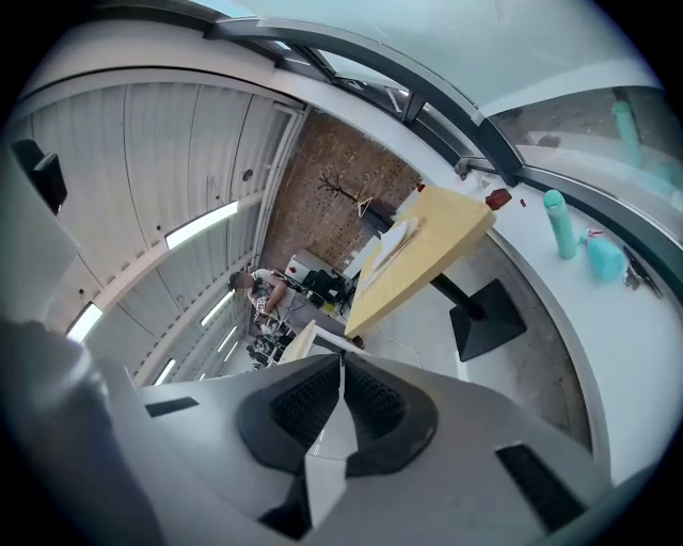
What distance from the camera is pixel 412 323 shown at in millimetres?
1350

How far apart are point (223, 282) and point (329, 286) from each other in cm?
276.0

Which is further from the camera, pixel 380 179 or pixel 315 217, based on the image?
pixel 315 217

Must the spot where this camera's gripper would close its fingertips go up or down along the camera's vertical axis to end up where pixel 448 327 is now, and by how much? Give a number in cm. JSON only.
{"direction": "down", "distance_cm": 31.0}

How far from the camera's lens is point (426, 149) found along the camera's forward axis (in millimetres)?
1214

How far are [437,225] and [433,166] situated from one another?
139.5 centimetres

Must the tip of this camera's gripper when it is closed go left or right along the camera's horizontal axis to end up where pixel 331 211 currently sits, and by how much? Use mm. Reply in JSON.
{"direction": "left", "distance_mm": 240}

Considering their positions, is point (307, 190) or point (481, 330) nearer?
point (481, 330)

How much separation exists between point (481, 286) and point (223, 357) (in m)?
7.096

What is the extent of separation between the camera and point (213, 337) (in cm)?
429.5

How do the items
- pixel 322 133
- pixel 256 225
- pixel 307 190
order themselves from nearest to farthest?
pixel 322 133 < pixel 307 190 < pixel 256 225

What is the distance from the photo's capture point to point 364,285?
0.742m

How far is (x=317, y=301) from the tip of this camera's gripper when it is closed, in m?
2.058

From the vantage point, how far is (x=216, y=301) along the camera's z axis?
3.662 m

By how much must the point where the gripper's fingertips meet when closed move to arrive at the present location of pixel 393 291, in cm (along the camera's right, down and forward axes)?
(15.6, -0.4, 36.7)

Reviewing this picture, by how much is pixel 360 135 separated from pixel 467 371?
3.106m

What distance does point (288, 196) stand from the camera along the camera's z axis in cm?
303.2

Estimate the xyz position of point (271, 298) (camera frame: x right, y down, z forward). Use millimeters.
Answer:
(-708, 220, 1495)

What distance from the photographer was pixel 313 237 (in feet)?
11.526

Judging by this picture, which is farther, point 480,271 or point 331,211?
point 331,211

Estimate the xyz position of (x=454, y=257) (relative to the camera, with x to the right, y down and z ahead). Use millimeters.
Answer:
(258, -43, 335)

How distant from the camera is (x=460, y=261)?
1.198 m

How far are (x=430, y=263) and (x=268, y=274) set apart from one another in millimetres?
1611

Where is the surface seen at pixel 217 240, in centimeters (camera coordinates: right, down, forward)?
(-243.4, -67.7, 260.0)

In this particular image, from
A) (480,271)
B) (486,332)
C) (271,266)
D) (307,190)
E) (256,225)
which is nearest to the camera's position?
(486,332)

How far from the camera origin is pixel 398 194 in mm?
2523

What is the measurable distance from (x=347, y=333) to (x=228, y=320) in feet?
18.790
